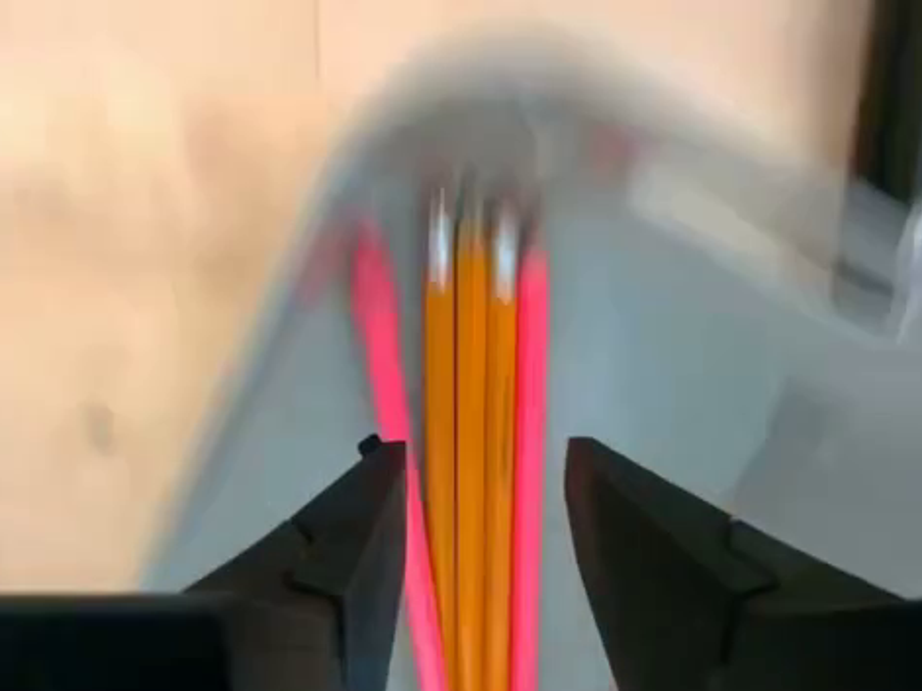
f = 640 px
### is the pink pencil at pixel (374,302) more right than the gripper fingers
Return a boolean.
false

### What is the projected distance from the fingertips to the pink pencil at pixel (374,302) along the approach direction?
0.05 m

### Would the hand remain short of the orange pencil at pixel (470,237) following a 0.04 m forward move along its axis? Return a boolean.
true

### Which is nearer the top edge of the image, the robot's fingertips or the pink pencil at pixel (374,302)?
the pink pencil at pixel (374,302)

